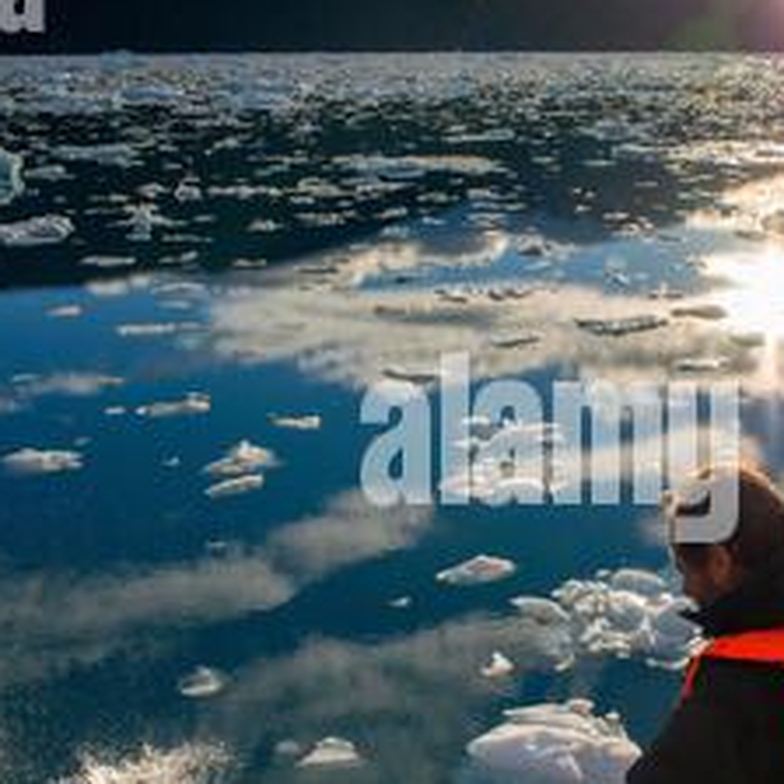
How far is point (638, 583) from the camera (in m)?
6.72
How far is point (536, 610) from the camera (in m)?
6.43
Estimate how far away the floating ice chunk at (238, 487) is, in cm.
815.6
